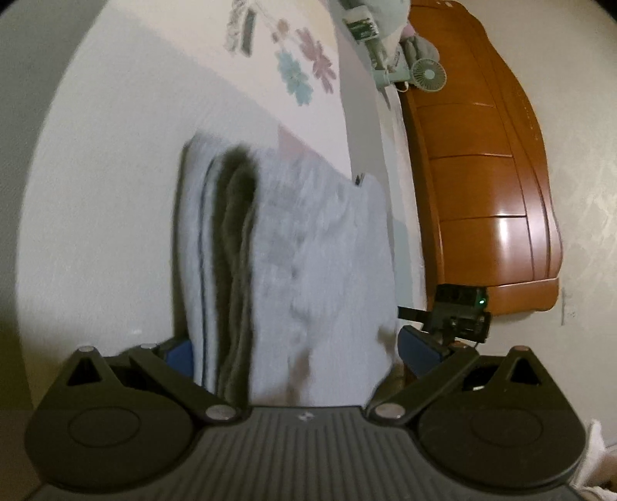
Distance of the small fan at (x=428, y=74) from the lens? roughly 61.6 cm
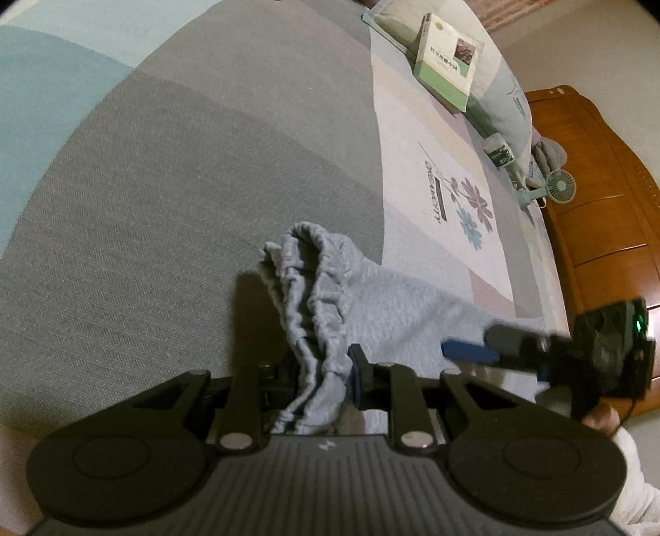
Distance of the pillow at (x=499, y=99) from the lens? roughly 65.6 cm
